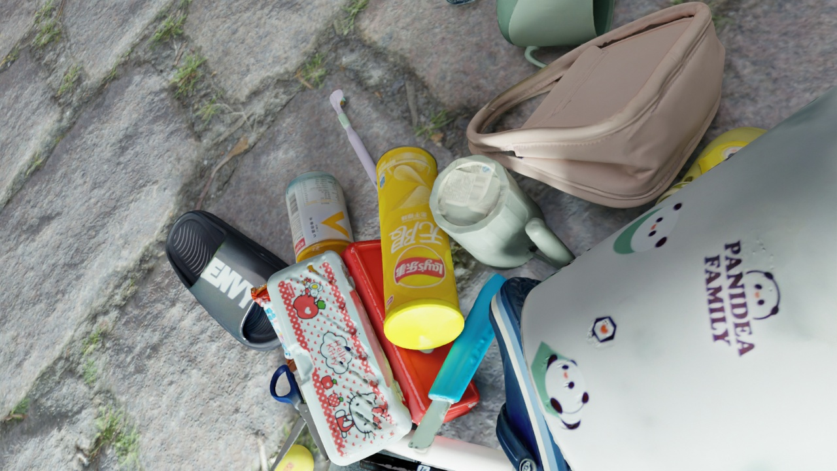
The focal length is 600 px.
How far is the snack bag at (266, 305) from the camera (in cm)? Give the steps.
Edge pixels: (261, 286), (292, 372)
Physical size parallel to the image plane: about 10.2 cm
Size in the image = sqrt((292 - 261)^2 + (372 - 286)^2) = 91 px
Distance = focal length * physical size / size in the image = 600 * 10.2 / 91 = 67.3 cm
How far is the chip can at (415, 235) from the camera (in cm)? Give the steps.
Edge pixels: (415, 147), (425, 350)
Physical size parallel to the image plane: about 20.1 cm
Size in the image = sqrt((425 - 415)^2 + (350 - 147)^2) = 203 px
Distance = focal length * physical size / size in the image = 600 * 20.1 / 203 = 59.4 cm
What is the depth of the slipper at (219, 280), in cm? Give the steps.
Edge pixels: (183, 214), (279, 345)
Physical size parallel to the image plane: about 20.0 cm
Size in the image = sqrt((279 - 183)^2 + (345 - 214)^2) = 162 px
Distance = focal length * physical size / size in the image = 600 * 20.0 / 162 = 74.1 cm
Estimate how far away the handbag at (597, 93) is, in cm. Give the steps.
Edge pixels: (469, 150), (715, 26)
Physical size parallel to the image plane: about 25.9 cm
Size in the image = sqrt((715 - 469)^2 + (150 - 26)^2) = 275 px
Distance = focal length * physical size / size in the image = 600 * 25.9 / 275 = 56.5 cm
